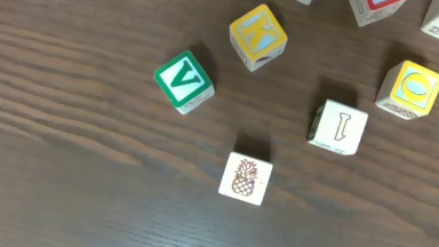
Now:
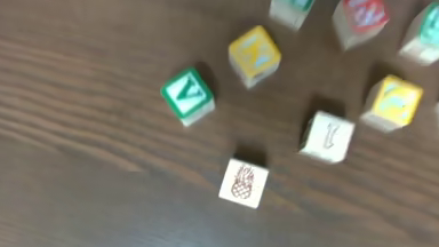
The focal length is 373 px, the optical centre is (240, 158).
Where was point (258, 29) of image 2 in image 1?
[262, 7]
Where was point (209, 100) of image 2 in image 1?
[208, 86]
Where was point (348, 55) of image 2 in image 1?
[361, 36]
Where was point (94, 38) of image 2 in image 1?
[81, 16]
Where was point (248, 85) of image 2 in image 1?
[251, 69]
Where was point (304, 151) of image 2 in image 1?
[312, 143]
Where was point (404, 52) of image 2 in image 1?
[424, 31]
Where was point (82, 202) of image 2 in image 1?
[72, 197]
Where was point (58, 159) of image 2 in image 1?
[45, 150]
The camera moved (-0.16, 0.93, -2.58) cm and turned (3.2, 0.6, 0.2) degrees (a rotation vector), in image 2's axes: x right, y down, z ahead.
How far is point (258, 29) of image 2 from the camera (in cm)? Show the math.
In image 1: (262, 7)
Lens distortion: small
Without the rotation = (262, 7) rotated by (-3.2, -0.6, -0.2) degrees = (257, 31)
Parallax in y = 31 - 29 = 2 px, too small to triangulate
Estimated depth ≈ 28.5 cm
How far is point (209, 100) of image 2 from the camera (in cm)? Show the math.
In image 1: (208, 86)
Lens distortion: small
Without the rotation = (208, 86) rotated by (-3.2, -0.6, -0.2) degrees = (204, 107)
Parallax in y = 107 - 100 = 7 px, too small to triangulate
Estimated depth ≈ 28.1 cm
